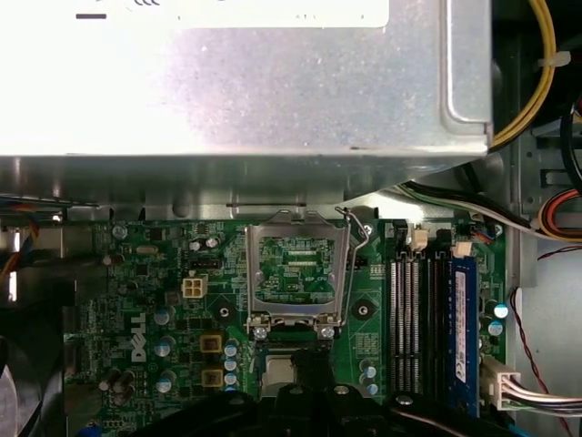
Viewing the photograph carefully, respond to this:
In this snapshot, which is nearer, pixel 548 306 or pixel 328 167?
pixel 328 167

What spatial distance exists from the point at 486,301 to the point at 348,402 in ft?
0.45

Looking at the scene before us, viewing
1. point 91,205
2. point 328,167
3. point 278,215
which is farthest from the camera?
point 91,205

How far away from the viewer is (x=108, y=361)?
0.19 metres

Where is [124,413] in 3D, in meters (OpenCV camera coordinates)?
(-0.090, 0.103, 0.193)

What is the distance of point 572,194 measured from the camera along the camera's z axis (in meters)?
0.17

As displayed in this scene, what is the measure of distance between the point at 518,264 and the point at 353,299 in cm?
9.9

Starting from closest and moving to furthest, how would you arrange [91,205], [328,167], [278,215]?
[328,167]
[278,215]
[91,205]

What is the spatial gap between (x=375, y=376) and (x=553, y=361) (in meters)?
0.11

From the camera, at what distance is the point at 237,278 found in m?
0.20

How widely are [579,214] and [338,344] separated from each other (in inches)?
5.24

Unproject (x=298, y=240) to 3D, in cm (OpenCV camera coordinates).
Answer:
(0.5, 0.9, 19.6)

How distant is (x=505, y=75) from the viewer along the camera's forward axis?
0.21 m

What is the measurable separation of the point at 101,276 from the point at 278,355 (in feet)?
0.33

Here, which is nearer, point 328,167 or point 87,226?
point 328,167

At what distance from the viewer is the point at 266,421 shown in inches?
3.32

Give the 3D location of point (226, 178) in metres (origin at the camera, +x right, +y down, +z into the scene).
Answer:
(-0.015, -0.011, 0.085)

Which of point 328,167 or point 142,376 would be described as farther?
point 142,376

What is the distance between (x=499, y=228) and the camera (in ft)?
0.65

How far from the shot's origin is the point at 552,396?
0.16 meters

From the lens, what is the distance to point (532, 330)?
0.21 meters

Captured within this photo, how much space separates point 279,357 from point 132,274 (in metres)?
0.09

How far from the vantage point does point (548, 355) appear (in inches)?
8.44
